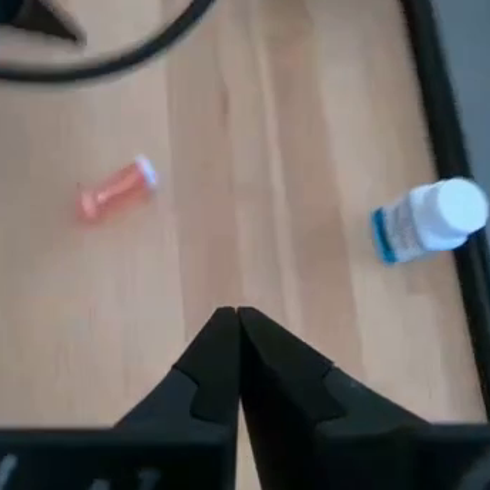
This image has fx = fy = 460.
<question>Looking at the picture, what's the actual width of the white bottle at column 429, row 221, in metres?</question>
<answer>0.051</answer>
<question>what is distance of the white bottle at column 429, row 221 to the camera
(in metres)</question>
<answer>0.326</answer>
